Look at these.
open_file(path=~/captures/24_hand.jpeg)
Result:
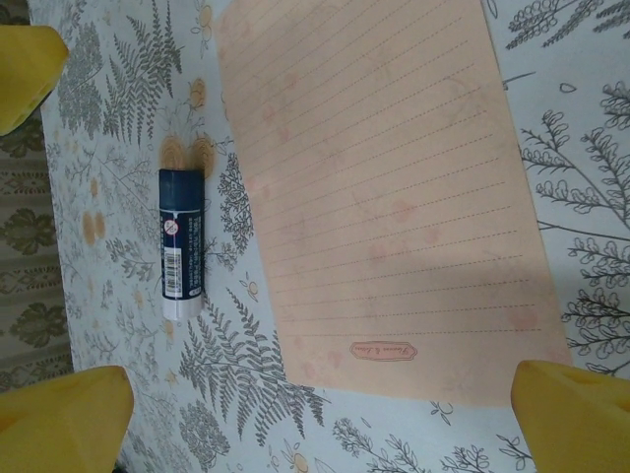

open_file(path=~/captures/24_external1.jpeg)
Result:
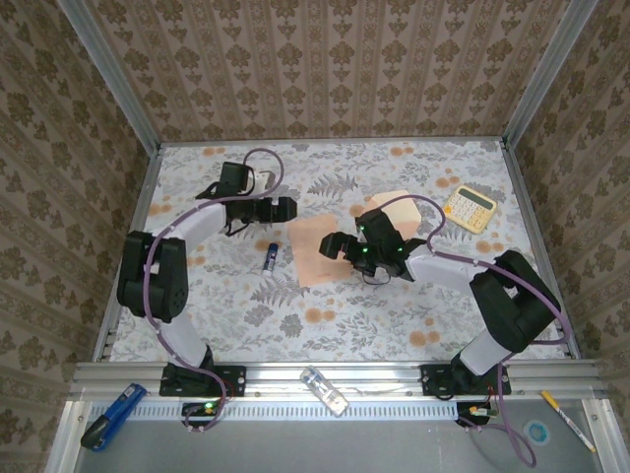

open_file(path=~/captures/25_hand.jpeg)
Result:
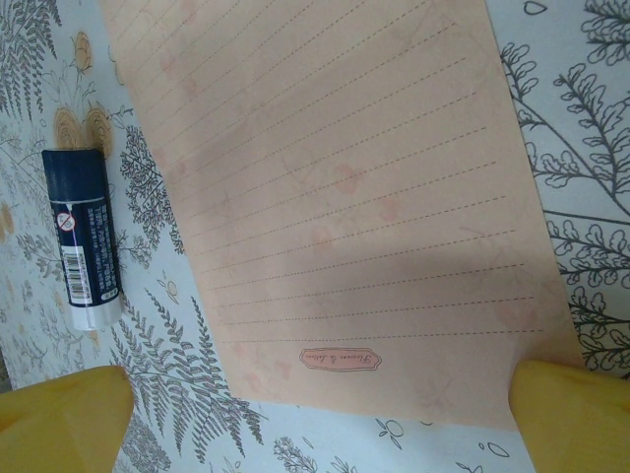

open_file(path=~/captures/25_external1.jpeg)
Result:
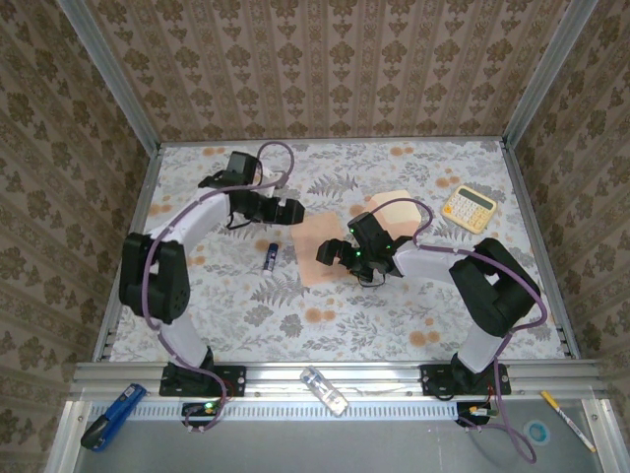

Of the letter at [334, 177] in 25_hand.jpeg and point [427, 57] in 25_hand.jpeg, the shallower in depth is point [427, 57] in 25_hand.jpeg.
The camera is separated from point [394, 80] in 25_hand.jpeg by 0.096 m.
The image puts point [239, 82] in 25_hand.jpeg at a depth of 0.129 m.
